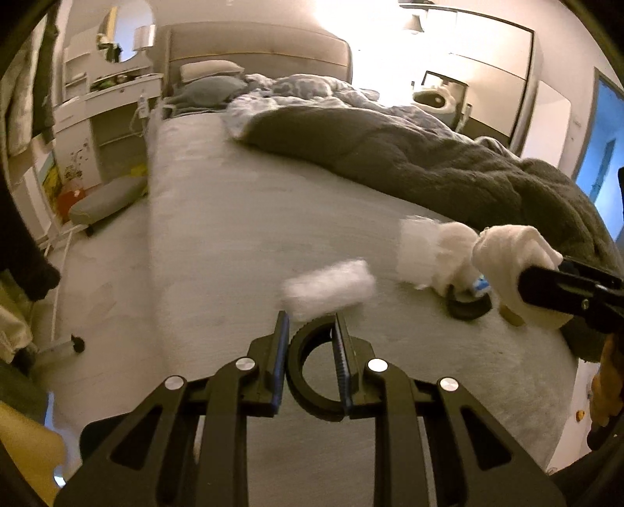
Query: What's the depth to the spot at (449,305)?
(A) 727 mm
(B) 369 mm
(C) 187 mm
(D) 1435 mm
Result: (C)
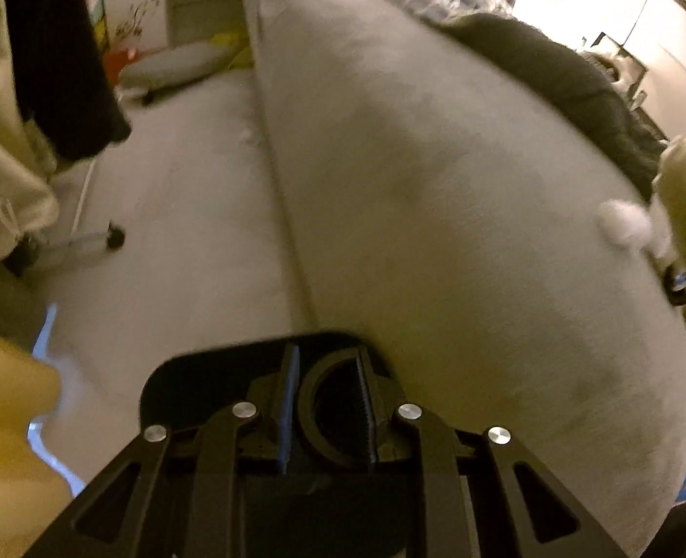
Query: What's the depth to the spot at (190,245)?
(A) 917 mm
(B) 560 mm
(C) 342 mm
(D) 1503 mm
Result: (B)
